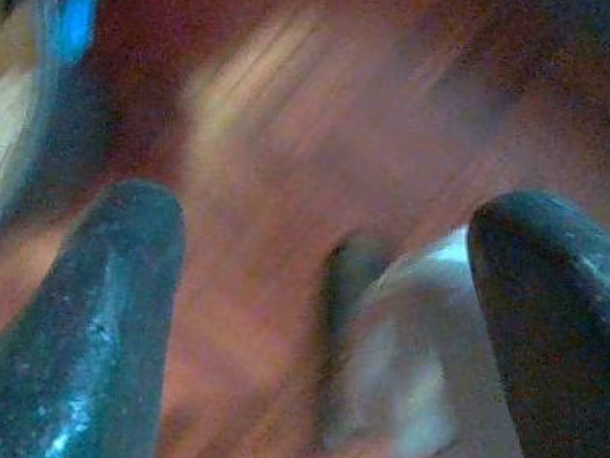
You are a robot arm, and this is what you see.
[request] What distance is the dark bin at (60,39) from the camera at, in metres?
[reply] About 0.355 m.
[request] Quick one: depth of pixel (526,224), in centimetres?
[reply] 8.8 cm from the camera.
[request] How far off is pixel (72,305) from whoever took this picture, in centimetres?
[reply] 6.6 cm.
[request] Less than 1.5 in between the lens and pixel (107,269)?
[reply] no
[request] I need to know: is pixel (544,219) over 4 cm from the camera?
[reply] yes
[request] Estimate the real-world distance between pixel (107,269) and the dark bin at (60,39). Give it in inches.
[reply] Roughly 12.9 in in a straight line.
